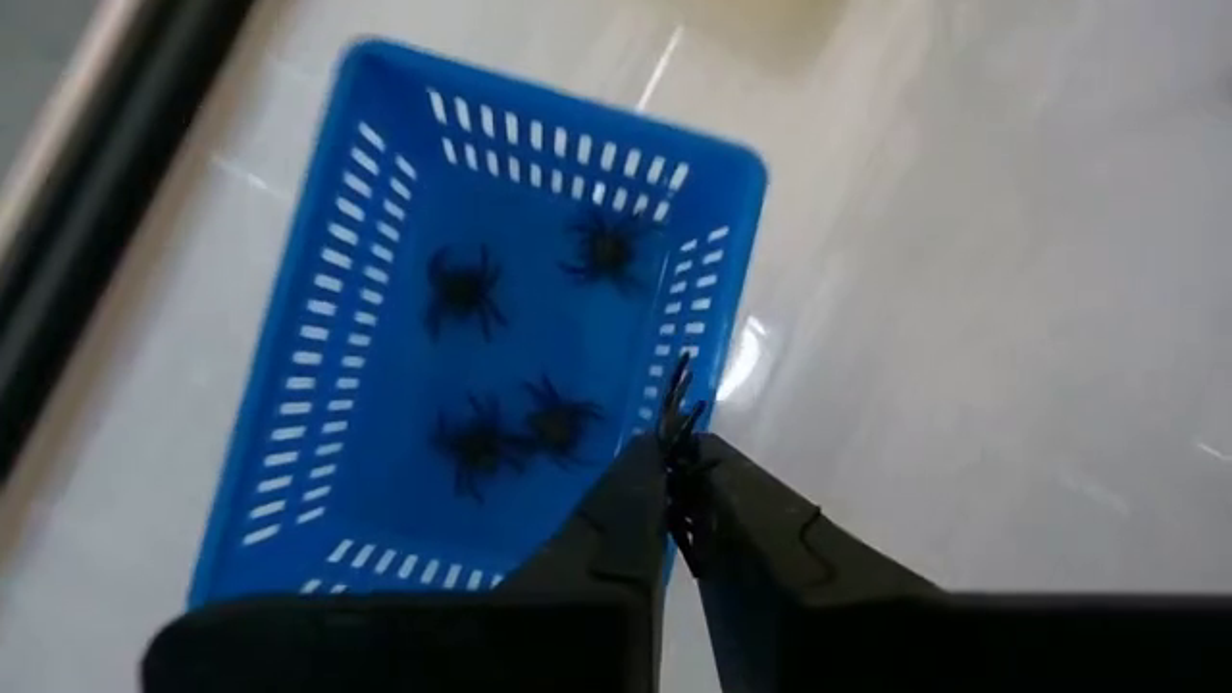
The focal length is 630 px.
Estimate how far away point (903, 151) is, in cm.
22.9
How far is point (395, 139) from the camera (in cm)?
18.4
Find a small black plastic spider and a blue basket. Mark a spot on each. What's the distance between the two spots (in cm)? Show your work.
Small black plastic spider: pixel (476, 443), depth ≈ 20.9 cm
Blue basket: pixel (468, 160), depth ≈ 20.1 cm
Offset in the image plane ≈ 9.2 cm
Depth offset = 20.9 - 20.1 = 0.8 cm
Total distance = √(offset in the image plane² + depth offset²) = √(9.2² + 0.8²) = 9.2 cm
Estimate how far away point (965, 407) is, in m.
0.229
